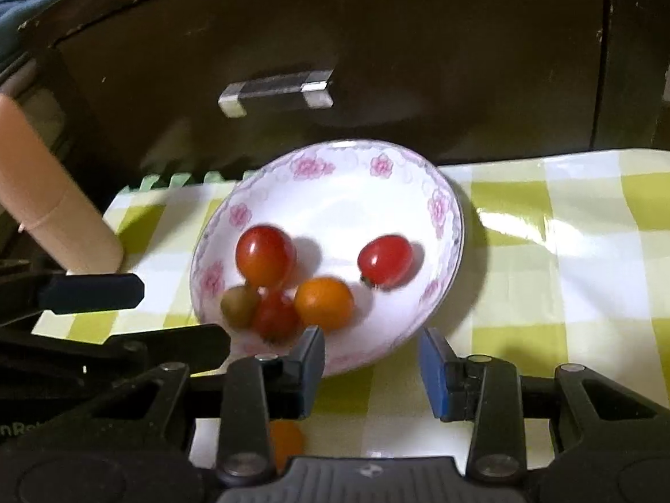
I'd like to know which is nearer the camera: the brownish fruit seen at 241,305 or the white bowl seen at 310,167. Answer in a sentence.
Of the brownish fruit seen at 241,305 and the white bowl seen at 310,167, the one in front from the camera's view is the brownish fruit.
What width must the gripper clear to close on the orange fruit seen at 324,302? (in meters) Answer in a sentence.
The breadth of the orange fruit seen at 324,302 is about 0.03 m.
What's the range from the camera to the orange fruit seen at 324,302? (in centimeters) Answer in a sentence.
The orange fruit seen at 324,302 lies at roughly 25 cm from the camera.
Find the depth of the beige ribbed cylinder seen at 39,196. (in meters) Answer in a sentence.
The depth of the beige ribbed cylinder seen at 39,196 is 0.26 m.
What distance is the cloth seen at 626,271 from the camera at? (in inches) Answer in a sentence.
The distance between the lens and the cloth seen at 626,271 is 9 in.
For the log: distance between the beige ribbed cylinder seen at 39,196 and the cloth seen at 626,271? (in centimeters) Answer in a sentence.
The 3D distance between the beige ribbed cylinder seen at 39,196 and the cloth seen at 626,271 comes to 42 cm.
